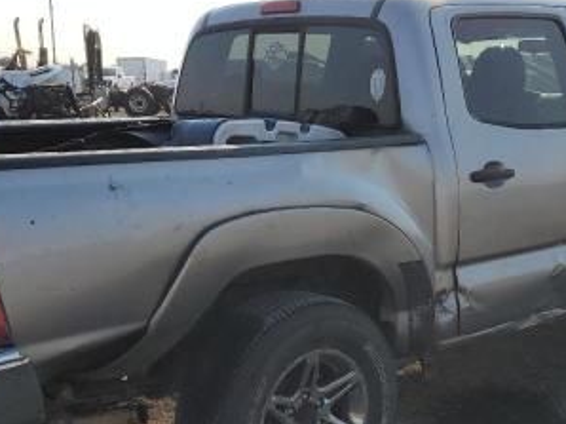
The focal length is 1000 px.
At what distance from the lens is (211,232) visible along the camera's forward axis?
3197 mm

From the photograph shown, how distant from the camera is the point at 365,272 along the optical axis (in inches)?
149

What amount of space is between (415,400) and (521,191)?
133cm

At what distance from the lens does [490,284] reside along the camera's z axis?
13.5 feet

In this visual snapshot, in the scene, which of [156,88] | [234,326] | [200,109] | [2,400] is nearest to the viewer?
[2,400]

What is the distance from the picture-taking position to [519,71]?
4.34 m

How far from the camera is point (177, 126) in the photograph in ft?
15.9

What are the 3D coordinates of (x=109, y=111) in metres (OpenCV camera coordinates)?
(-4.58, -2.64, 26.68)

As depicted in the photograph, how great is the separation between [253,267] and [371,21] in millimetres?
1280

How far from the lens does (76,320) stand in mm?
2995

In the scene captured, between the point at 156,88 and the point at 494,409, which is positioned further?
the point at 156,88

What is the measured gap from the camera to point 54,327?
2.96 m

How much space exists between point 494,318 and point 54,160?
6.88 feet

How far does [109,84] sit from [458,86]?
91.3 ft

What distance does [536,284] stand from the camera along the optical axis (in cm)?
430

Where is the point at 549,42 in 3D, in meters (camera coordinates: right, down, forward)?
(1.22, -0.77, 4.58)

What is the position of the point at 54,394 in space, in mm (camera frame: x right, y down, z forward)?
(-736, 587, 3199)

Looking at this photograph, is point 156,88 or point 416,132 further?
point 156,88

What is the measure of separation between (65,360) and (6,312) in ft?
0.90

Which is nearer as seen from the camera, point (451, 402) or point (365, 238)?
point (365, 238)

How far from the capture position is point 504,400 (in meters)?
4.89

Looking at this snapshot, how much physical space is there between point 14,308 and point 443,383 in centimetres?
288

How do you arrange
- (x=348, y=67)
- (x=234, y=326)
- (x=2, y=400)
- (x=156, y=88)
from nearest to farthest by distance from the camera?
(x=2, y=400), (x=234, y=326), (x=348, y=67), (x=156, y=88)
